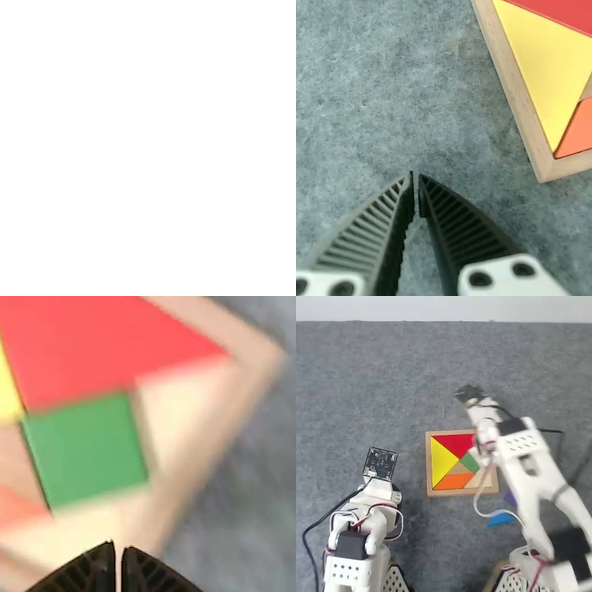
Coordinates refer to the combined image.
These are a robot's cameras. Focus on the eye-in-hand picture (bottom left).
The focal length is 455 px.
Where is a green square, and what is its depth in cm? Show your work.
Location: (87, 447)
Endpoints: (33, 463), (138, 438)
Size in pixels = sqrt((138 - 33)**2 + (463 - 438)**2) = 108 px
Real size ~ 3.6 cm
Distance from the camera = focal length * real size / size in pixels = 455 * 3.6 / 108 = 15.2 cm
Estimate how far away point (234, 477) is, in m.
0.166
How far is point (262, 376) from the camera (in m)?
0.149
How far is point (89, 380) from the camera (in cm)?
14.7
